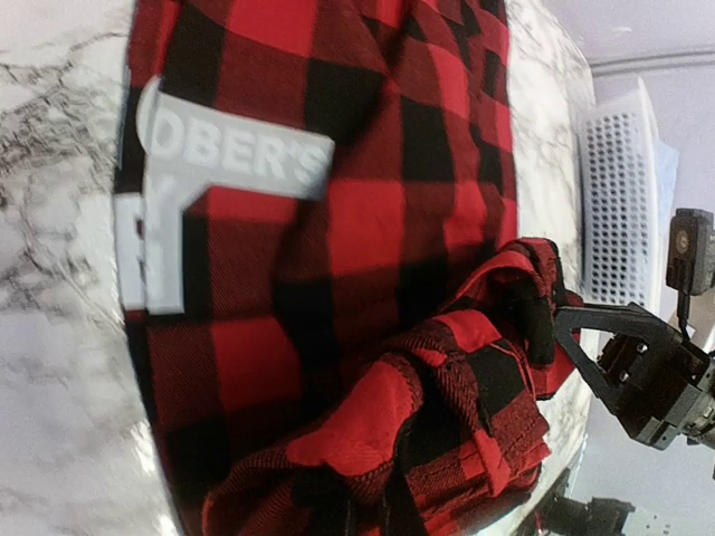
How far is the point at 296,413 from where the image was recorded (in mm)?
152

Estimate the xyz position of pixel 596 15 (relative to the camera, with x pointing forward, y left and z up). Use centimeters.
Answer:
(40.6, -35.5, 39.9)

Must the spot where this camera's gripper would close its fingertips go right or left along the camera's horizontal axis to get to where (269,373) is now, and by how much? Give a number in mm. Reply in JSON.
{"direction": "left", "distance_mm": 39}

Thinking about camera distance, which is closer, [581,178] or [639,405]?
[639,405]

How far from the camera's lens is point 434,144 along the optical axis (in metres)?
0.179

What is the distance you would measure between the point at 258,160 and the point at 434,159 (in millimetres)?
89

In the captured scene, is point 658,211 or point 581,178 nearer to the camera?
point 658,211

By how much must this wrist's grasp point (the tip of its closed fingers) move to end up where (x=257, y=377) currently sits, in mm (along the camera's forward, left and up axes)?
(47, 43, 13)

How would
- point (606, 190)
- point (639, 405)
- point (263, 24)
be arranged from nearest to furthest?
point (263, 24) → point (639, 405) → point (606, 190)

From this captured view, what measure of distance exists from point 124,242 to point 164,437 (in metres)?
0.073

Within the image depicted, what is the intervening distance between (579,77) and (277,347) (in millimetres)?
587

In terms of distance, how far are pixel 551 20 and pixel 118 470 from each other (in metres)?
0.613

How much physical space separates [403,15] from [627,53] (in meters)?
0.605

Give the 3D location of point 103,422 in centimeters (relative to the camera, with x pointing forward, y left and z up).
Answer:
(10.6, 9.4, -5.3)

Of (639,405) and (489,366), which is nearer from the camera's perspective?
(489,366)

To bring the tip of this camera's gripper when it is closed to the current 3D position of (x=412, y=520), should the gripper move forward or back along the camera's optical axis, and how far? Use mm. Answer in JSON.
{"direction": "back", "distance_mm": 32}

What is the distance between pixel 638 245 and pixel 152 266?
0.473 metres

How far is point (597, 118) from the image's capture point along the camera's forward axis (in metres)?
0.394

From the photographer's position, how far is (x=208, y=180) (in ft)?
0.397

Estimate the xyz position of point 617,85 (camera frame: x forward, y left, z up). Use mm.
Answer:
(534, -472, 355)

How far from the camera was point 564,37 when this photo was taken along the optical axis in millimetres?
425

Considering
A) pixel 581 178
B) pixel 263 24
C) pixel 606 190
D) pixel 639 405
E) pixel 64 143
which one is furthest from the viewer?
pixel 581 178

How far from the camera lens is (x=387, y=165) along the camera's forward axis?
16.3 centimetres

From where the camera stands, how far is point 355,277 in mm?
160

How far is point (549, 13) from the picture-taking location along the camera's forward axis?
1.270ft

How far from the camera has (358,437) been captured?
0.276 feet

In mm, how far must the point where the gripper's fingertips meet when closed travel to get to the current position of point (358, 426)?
17
